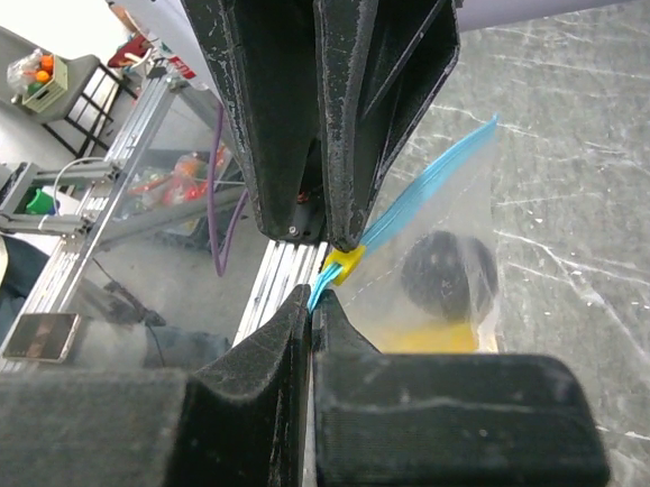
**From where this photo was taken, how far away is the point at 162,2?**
0.387 metres

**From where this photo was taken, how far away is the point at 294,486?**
0.076 metres

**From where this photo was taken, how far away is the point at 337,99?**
0.114 metres

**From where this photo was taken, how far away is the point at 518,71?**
0.553 metres

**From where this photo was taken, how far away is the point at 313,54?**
0.160 metres

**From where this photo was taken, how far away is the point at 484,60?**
0.587 metres

